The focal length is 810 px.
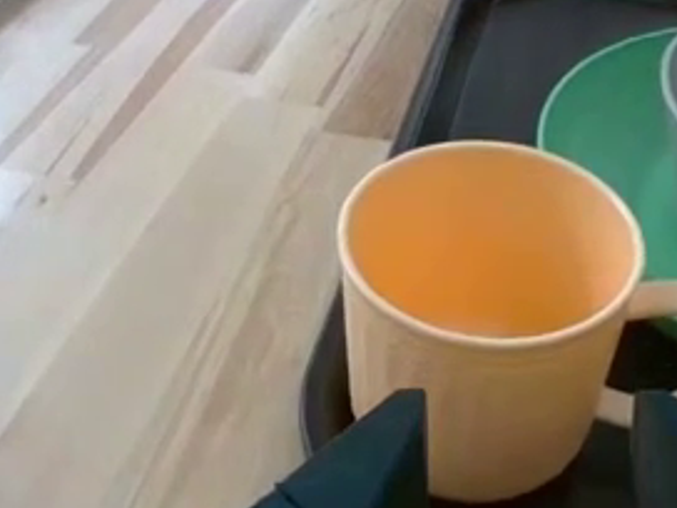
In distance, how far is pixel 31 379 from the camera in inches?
12.47

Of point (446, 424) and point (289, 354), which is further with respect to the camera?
point (289, 354)

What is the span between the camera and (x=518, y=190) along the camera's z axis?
0.836 ft

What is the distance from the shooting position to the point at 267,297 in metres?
0.34

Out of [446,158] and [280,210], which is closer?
[446,158]

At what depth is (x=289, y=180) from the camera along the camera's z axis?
0.40 metres

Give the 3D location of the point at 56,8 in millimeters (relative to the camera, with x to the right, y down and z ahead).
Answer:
(-170, -150, 535)

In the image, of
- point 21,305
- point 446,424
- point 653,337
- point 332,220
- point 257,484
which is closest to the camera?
point 446,424

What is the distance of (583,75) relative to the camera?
0.39 meters

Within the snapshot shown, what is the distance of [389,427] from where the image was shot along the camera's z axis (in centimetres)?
9.1

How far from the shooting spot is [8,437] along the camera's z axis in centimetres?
29.8

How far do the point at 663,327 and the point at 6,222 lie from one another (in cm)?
28.6

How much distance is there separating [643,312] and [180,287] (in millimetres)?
199

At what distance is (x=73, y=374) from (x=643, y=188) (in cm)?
26.0

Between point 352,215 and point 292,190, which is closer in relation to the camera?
point 352,215

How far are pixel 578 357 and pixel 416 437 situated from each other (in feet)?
0.41

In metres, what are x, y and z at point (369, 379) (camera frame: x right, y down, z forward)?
(0.009, 0.036, 0.229)

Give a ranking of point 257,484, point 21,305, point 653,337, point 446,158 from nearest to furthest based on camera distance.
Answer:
point 446,158 → point 257,484 → point 653,337 → point 21,305

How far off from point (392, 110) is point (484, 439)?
25.5 centimetres

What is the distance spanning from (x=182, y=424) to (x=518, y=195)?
0.14 metres

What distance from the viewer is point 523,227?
0.857ft

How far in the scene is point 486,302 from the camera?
28.2 centimetres

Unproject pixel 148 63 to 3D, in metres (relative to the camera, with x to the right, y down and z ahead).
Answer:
(-0.105, -0.107, 0.484)
